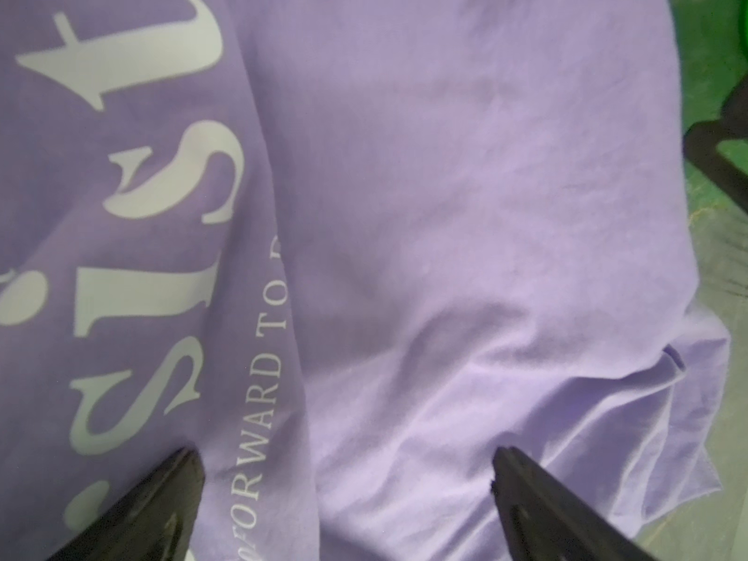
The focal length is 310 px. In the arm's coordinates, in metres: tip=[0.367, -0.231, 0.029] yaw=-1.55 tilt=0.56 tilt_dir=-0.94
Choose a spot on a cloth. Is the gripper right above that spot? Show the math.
Cloth: at (462, 308)
Spot straight below the gripper: (321, 426)
Error right in the picture ≈ 0.057 m
Error up in the picture ≈ 0.036 m
Picture right, in the arm's axes = (cos(yaw), sin(yaw)) = (cos(-1.55), sin(-1.55)) = (0.021, -1.000)
Picture up, in the arm's axes = (-sin(yaw), cos(yaw)) = (1.000, 0.021)
Move = error right × picture right + error up × picture up = 0.057 × (0.021, -1.000) + 0.036 × (1.000, 0.021) = (0.037, -0.056) m
Goal = tip + move = (0.367, -0.231) + (0.037, -0.056) = (0.404, -0.287) m
Length of the move = √(0.037² + (-0.056)²) = 0.067 m
Lined up (within 0.02 m)? 0.067 ≥ 0.02, so no
